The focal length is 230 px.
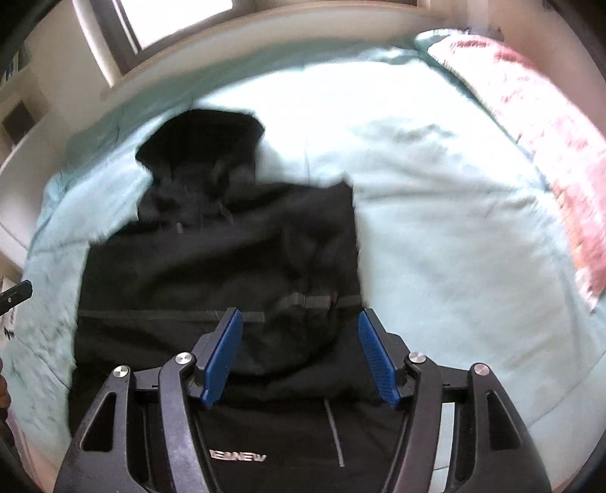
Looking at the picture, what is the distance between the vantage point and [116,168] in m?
0.510

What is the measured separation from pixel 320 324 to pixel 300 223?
0.136m

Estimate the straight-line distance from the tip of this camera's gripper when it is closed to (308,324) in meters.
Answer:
0.095

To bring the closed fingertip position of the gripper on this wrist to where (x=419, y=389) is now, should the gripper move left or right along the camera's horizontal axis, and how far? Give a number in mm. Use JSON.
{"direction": "right", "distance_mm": 37}

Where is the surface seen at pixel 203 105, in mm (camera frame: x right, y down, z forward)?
(-306, -460, 574)

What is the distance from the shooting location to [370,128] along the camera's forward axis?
402 millimetres

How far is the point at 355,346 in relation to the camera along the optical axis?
21.0 cm

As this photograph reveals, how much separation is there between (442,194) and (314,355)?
0.294 m

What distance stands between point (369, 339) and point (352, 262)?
162 mm

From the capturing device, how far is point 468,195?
0.296 meters

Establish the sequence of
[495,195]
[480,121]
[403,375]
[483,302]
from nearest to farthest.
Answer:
[403,375]
[483,302]
[495,195]
[480,121]

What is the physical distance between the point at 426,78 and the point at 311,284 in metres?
0.683

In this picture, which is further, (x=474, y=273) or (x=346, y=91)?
(x=346, y=91)

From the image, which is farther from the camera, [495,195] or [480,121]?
[480,121]

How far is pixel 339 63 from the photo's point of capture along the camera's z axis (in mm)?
541

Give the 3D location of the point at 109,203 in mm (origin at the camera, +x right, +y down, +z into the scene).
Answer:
(-486, -125, 429)

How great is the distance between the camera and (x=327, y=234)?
0.285 meters

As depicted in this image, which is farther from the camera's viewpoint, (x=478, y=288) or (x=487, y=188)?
(x=487, y=188)

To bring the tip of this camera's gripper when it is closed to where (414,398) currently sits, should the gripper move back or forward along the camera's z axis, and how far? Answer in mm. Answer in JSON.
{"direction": "back", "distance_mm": 72}

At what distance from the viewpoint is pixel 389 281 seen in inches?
10.21

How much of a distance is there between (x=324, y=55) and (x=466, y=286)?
2.456 feet

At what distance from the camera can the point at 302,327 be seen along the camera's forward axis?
0.218 metres

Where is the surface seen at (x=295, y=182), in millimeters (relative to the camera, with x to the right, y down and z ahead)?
(-10, -108, 345)

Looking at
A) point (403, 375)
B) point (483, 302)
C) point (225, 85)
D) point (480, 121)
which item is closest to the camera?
point (403, 375)

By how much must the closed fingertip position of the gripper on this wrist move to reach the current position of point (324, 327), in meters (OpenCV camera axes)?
(0.020, 0.034, 0.087)

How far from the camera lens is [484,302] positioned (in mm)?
219

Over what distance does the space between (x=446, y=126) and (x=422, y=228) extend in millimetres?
299
